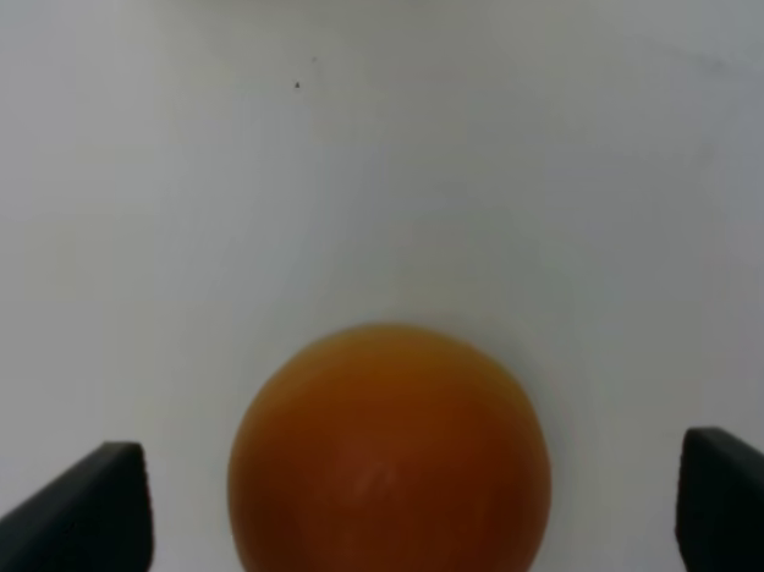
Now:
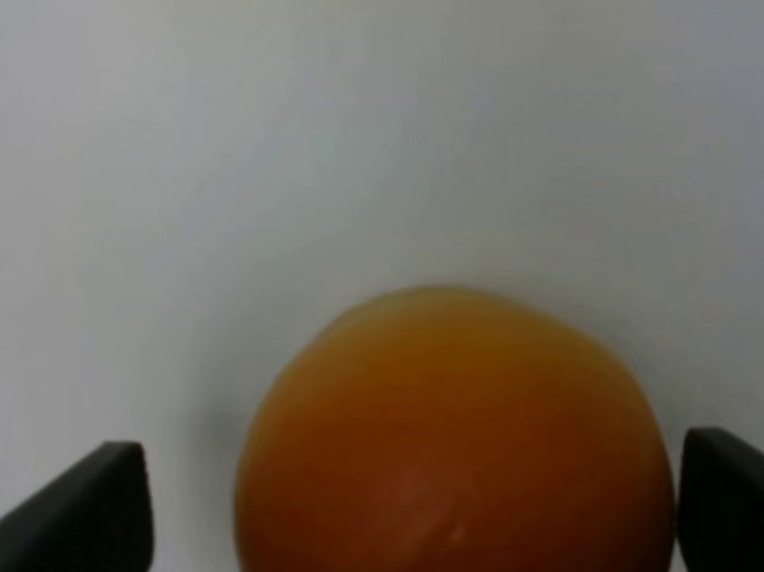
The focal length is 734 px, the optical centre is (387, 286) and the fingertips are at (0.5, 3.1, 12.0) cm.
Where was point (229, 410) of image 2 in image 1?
[220, 418]
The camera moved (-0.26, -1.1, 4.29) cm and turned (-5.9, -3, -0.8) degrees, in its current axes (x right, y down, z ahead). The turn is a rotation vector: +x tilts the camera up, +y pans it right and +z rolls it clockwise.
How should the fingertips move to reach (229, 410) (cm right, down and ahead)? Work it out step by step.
Match in image 1: (220, 418)
Lens distortion: small
Without the rotation = (220, 418) rotated by (5.9, 3, 0.8) degrees = (261, 338)
Parallax in y = 338 - 410 = -72 px
Pixels from centre = 338 - 286 = 52 px
Depth = (focal length × move down - pixels from centre × move ahead) / parallax = (734 × (-1.1) - 52 × 4.29) / (-72) = (-807.4 - 223.08) / (-72) = -1030.48 / (-72) = 14.3 cm
Right of the camera = (x - centre x) × depth / focal length = (229 - 387) × 14.3 / 734 = -3.1 cm
Down from the camera = (y - centre y) × depth / focal length = (410 - 286) × 14.3 / 734 = 2.4 cm
From the fingertips = (right, down, depth) - fingertips = (-3.1, 2.4, 14.3) - (0.5, 3.1, 12.0) = (-3.6, -0.7, 2.3) cm
Between the fingers? no
